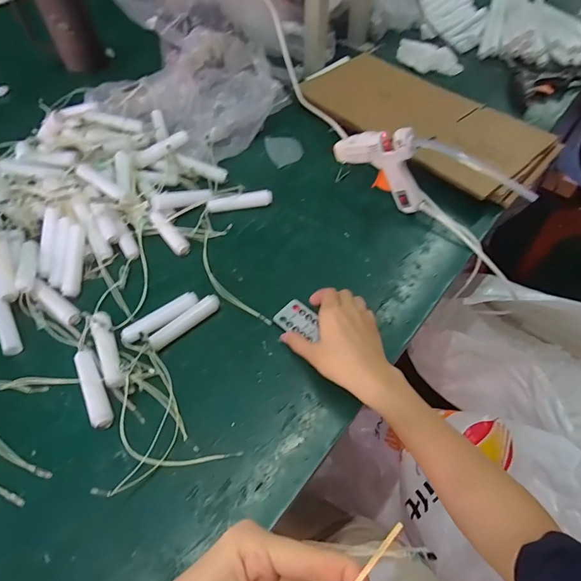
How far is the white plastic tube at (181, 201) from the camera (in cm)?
52.9
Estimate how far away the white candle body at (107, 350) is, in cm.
41.2
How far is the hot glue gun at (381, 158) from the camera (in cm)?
53.2
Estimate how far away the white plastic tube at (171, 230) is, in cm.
50.6
